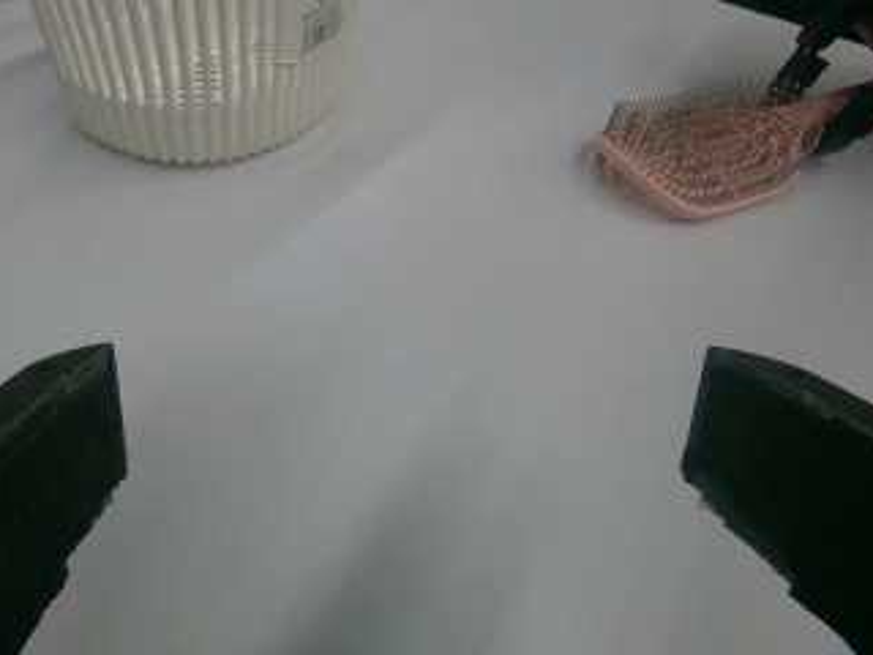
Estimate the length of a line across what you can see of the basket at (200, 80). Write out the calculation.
True size ≈ 12.7 cm
Edge pixels: (61, 81), (342, 81)
Apparent size = 342 - 61 = 281 px
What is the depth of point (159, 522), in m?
0.172
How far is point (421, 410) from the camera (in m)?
0.206
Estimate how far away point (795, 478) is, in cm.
7.0
